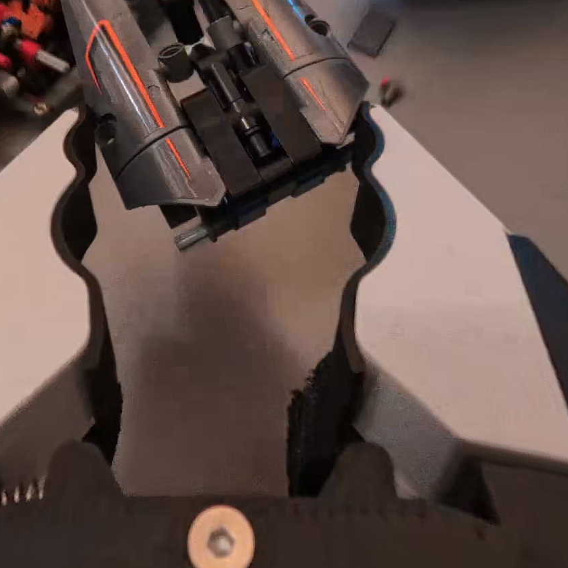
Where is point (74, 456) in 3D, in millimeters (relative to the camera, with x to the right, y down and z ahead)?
(-23, 18, 62)

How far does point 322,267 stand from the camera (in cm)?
21.9

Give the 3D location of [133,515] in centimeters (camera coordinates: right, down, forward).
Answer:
(-1.5, 2.1, 5.6)

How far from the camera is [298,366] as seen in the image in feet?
0.667

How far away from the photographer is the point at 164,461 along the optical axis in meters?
0.184

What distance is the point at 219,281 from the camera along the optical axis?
20.9cm

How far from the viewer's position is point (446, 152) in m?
0.254

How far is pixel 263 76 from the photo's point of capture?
0.419 feet

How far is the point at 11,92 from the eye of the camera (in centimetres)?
20.5

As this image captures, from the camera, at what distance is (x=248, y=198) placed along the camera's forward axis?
12.7 cm

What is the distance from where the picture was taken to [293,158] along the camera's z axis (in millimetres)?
123
